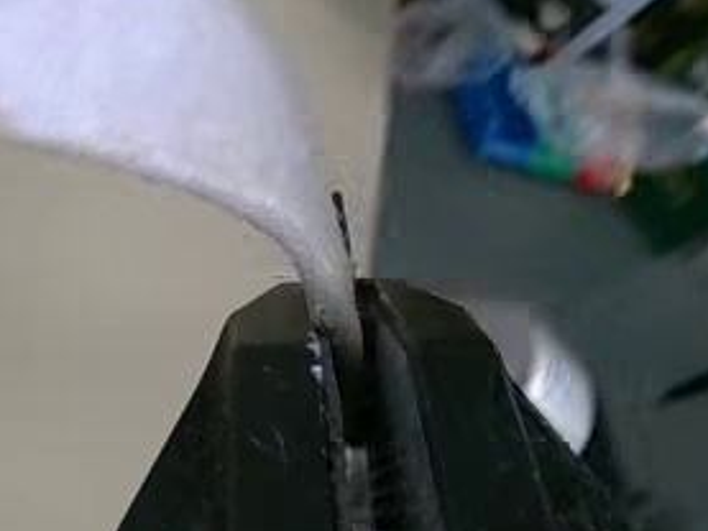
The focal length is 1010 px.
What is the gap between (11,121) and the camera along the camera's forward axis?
0.076 metres

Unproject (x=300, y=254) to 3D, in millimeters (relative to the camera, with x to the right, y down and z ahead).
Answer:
(-5, -1, 84)

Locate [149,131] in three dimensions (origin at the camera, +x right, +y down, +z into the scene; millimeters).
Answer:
(-16, -11, 78)

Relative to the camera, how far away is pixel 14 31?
3.06 inches

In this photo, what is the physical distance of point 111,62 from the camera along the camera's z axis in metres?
0.079

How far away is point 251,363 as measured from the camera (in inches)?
2.98

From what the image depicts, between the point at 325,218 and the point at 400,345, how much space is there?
1.4 centimetres

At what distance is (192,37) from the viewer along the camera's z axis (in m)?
0.083

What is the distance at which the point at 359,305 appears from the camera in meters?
0.088

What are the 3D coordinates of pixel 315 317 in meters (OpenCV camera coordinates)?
(-0.003, 0.004, 0.084)

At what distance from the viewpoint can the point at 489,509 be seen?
65 millimetres

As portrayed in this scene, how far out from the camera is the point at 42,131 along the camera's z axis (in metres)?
0.076

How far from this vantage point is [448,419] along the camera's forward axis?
7.1 cm
